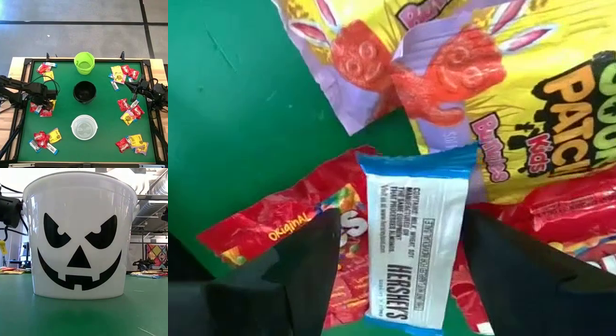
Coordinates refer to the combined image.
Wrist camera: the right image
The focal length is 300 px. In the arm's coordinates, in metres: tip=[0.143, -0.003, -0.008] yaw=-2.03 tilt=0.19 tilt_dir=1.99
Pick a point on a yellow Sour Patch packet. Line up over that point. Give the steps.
Yellow Sour Patch packet: at (581, 102)
Where the gripper would land: (405, 223)
Gap right in the image ≈ 0.040 m
Gap up in the image ≈ 0.049 m
Image right, in the arm's axes = (cos(yaw), sin(yaw)) = (cos(-2.03), sin(-2.03)) = (-0.443, -0.896)
Image up, in the arm's axes = (-sin(yaw), cos(yaw)) = (0.896, -0.443)
Move = gap right * image right + gap up * image up = 0.040 * (-0.443, -0.896) + 0.049 * (0.896, -0.443) = (0.026, -0.058) m
Target = tip + move = (0.143, -0.003) + (0.026, -0.058) = (0.169, -0.061) m
Length of the move = sqrt(0.026^2 + (-0.058)^2) = 0.064 m
Lined up before moving (within 0.02 m)? 0.064 >= 0.02, so no
